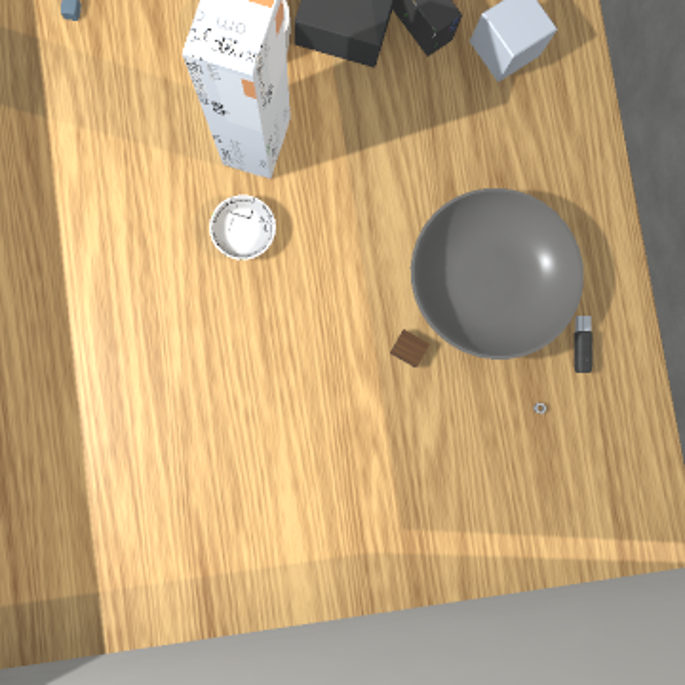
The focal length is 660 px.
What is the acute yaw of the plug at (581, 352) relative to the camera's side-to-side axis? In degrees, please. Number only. 88
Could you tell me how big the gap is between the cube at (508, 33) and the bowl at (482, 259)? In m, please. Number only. 0.119
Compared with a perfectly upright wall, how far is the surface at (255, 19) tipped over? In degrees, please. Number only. 90
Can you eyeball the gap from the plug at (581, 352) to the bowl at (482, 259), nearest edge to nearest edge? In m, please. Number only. 0.024
